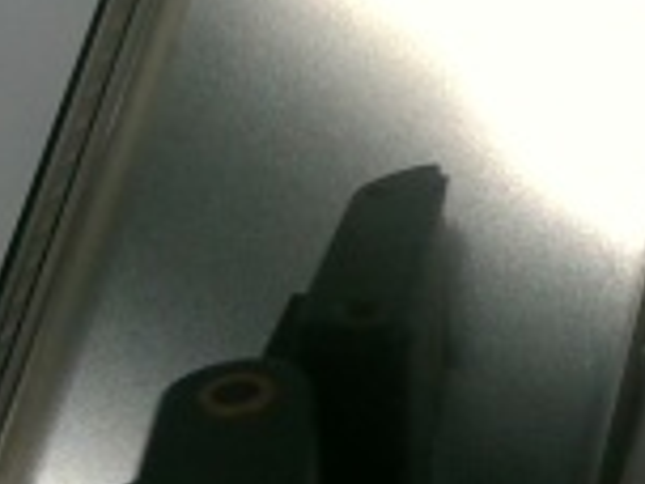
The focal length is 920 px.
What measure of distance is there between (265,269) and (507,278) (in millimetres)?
31

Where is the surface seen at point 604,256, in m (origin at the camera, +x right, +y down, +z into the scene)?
(0.034, 0.002, 0.108)

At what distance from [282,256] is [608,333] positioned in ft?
0.14

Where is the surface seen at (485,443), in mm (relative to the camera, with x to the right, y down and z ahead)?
(20, 24, 108)

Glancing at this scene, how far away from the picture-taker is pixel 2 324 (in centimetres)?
13.0

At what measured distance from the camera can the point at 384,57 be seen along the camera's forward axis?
0.12 meters

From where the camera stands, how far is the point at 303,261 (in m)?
0.12

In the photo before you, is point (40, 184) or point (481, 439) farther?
point (40, 184)

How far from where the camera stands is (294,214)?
0.396 ft

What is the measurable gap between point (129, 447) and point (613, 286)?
0.06 meters

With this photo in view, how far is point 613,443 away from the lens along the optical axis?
0.341 feet

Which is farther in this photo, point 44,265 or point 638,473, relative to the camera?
point 44,265

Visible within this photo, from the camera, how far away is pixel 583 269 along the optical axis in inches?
4.26

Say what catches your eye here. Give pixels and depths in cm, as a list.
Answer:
- plate [464,116]: 11.6 cm

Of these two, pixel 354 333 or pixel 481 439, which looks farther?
pixel 481 439

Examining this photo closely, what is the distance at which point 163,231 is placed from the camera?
0.13m

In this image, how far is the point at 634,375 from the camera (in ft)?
0.34
